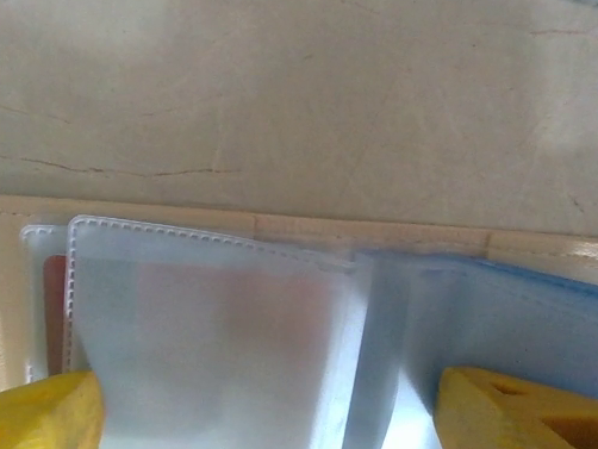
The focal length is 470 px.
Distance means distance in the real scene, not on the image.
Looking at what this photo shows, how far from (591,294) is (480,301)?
18 millimetres

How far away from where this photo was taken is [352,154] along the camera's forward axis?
8.8cm

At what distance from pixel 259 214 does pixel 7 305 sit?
5.9cm

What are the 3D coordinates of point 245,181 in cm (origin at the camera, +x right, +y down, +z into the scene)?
(-1.0, -0.8, 9.0)

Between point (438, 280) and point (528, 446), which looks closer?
point (528, 446)

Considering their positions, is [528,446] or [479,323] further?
[479,323]

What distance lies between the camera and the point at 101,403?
0.302 ft

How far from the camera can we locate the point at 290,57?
8.4 centimetres

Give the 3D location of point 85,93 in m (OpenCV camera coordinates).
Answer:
(-0.041, -0.025, 0.086)

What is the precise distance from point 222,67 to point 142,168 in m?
0.025

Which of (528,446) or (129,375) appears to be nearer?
(528,446)

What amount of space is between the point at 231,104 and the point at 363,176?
1.11 inches

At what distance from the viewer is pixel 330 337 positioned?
0.091 metres

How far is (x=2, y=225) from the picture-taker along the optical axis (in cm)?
9.3

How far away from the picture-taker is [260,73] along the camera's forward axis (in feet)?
0.278

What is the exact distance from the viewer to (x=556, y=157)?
8.8 cm

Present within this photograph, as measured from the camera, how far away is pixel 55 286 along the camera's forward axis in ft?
0.307

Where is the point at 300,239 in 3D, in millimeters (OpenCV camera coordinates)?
(0, 3, 92)

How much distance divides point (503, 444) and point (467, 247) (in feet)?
0.113

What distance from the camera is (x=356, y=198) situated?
9.0 centimetres
